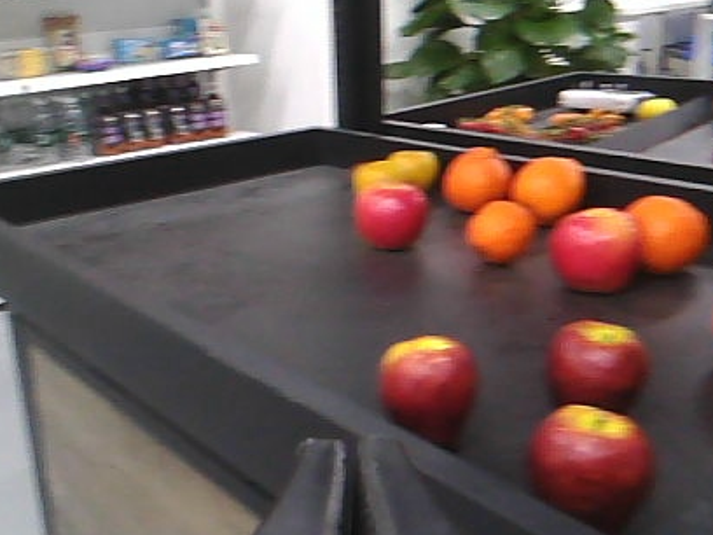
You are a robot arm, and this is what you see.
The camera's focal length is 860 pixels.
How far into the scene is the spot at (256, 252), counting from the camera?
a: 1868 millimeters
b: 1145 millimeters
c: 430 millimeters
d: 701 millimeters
b
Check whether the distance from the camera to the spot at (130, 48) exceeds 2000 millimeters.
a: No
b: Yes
b
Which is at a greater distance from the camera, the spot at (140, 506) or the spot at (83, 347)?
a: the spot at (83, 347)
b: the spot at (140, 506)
b
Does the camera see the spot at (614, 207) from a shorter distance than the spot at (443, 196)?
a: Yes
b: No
a
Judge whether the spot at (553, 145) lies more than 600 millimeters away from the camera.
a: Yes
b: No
a
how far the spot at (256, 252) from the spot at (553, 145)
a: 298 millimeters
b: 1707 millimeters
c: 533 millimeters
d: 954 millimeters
c
